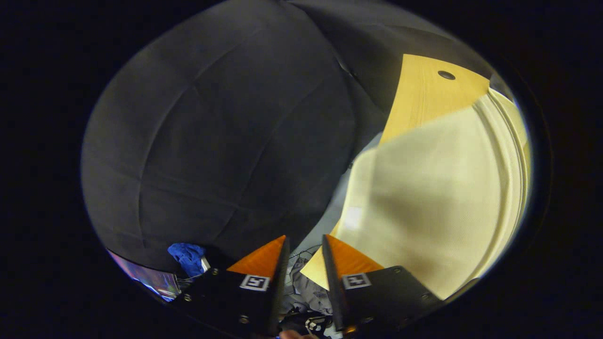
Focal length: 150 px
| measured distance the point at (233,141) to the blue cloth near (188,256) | 548 millimetres |
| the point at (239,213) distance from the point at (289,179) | 244 millimetres |
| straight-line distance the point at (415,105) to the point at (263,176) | 491 millimetres |
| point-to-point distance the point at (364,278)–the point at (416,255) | 172 millimetres |
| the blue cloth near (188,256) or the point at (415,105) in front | The point at (415,105) |
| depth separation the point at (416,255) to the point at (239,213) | 376 millimetres |
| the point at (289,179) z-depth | 535 millimetres |
